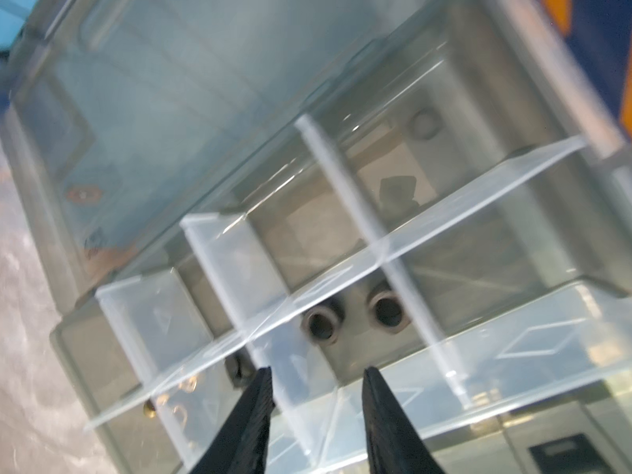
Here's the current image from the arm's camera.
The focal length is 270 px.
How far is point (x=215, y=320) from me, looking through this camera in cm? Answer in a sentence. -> Along the camera's viewing axis, point (x=215, y=320) is 20.0cm out.
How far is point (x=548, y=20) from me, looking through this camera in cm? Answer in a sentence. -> Along the camera's viewing axis, point (x=548, y=20) is 16.1cm out.
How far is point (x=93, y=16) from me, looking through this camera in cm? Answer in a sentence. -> Along the camera's viewing axis, point (x=93, y=16) is 19.2cm out.
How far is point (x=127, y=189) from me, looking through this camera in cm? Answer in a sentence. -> Along the camera's viewing axis, point (x=127, y=189) is 20.9cm out.
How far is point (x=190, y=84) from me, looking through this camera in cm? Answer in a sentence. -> Along the camera's viewing axis, point (x=190, y=84) is 18.0cm out.
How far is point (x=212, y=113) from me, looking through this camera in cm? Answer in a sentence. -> Along the camera's viewing axis, point (x=212, y=113) is 17.9cm out.
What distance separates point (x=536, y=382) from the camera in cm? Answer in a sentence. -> The camera depth at point (x=536, y=382) is 9.8cm.
